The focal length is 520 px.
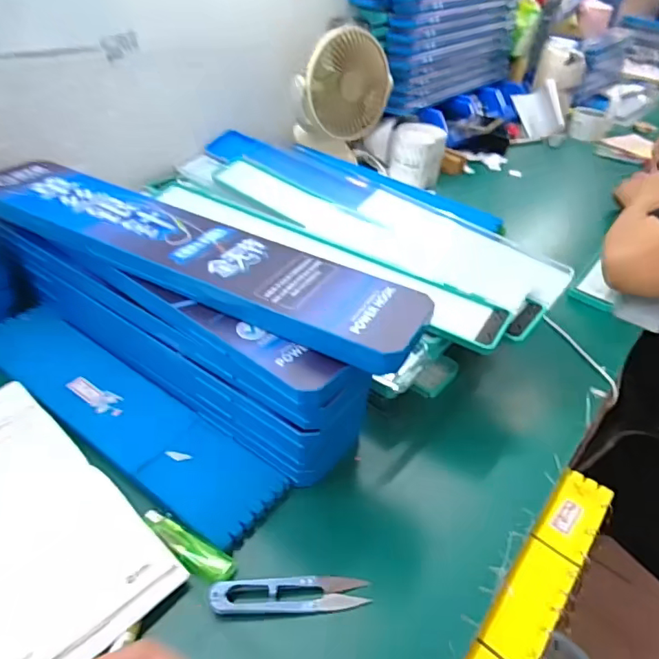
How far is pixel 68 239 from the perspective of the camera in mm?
460

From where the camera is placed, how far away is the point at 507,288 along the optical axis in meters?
0.691

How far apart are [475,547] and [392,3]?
833 millimetres

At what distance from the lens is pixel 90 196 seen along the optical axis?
49.5 centimetres

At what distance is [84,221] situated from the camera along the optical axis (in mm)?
460

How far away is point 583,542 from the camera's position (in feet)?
1.277

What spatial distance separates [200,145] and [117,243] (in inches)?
15.06

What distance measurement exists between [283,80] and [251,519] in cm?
68.7

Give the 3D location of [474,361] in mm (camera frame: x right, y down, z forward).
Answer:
(157, 34, 558)

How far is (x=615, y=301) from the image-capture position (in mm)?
648

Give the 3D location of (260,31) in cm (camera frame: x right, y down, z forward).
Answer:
(-10.1, -43.4, 75.0)

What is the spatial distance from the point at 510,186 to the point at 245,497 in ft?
2.877

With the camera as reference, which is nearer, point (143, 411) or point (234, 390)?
point (234, 390)

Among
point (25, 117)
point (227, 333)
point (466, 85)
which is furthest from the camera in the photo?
point (466, 85)

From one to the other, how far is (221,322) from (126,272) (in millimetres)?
102

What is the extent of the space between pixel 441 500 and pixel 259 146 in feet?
1.790

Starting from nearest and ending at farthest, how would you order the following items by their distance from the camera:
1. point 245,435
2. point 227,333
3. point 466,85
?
1. point 227,333
2. point 245,435
3. point 466,85

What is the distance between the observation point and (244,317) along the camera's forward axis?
39.9cm

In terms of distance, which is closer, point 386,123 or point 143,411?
point 143,411

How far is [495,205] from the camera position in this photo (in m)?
1.036

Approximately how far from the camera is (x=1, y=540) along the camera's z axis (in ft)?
1.422

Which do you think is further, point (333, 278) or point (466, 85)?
point (466, 85)

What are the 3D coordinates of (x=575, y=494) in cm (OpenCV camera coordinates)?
(20.2, 13.6, 42.3)
